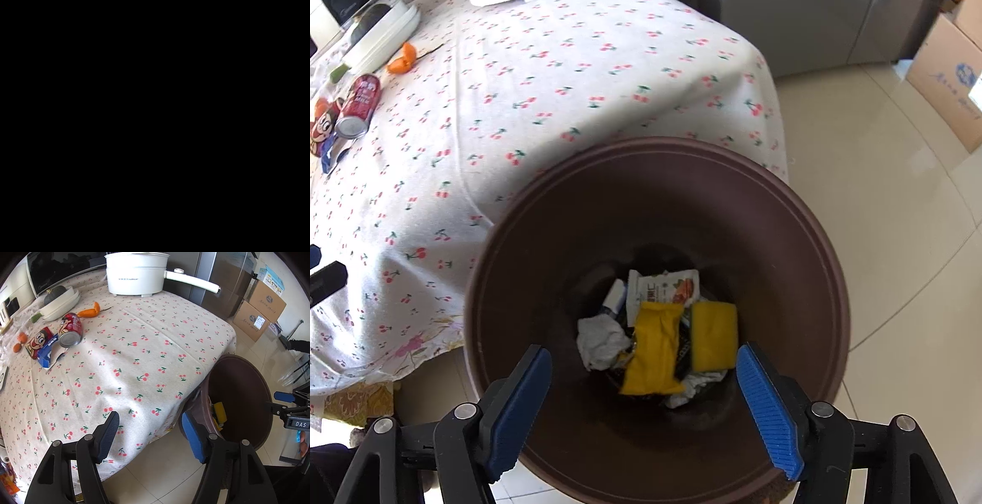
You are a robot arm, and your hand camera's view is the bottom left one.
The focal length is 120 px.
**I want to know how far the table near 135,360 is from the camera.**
It's 18.6 cm away.

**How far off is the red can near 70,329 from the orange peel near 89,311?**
Just about 10.3 cm.

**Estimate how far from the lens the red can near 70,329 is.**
The red can near 70,329 sits about 17.6 cm away.

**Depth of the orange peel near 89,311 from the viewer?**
Around 23.7 cm.

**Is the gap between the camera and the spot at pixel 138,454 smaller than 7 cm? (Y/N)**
N

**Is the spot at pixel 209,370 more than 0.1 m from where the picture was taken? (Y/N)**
Y

